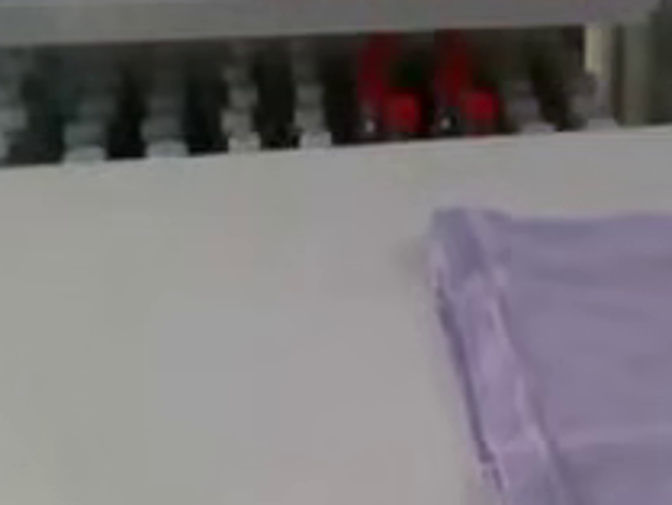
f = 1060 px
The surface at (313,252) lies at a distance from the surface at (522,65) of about 32.4 inches.
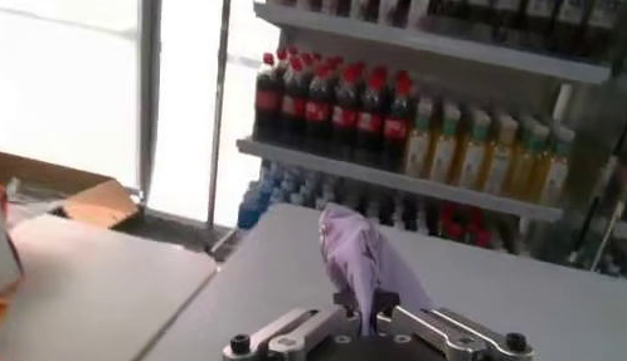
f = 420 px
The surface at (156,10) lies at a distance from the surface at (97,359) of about 65.7 inches.
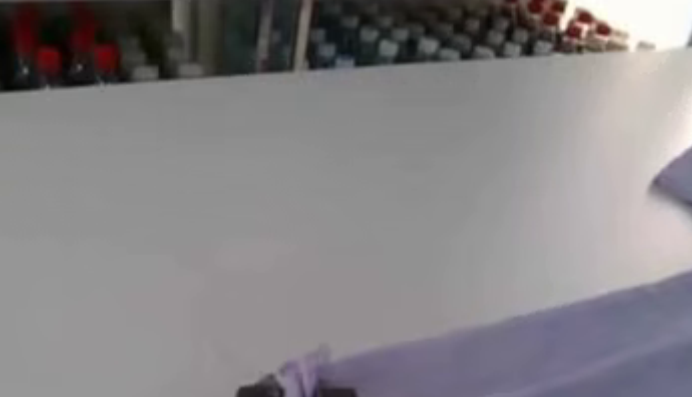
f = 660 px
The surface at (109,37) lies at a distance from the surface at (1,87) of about 8.4 inches.
